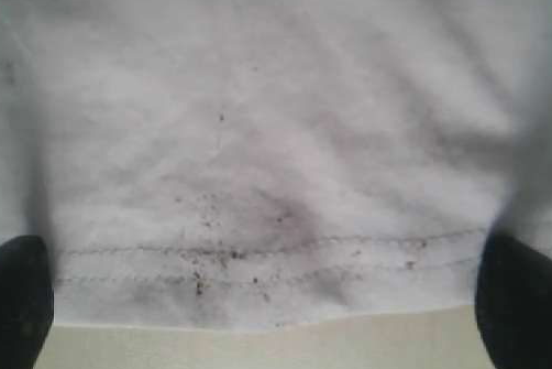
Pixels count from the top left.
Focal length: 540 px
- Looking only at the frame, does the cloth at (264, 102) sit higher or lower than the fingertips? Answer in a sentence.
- In the frame, the cloth at (264, 102) appears higher than the fingertips.
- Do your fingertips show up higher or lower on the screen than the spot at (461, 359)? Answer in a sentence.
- The fingertips are higher in the image.
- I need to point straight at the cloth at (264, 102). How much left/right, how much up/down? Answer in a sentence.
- Lining up the fingers on the cloth means moving them 0.1 centimeters to the right and 3.7 centimeters up.
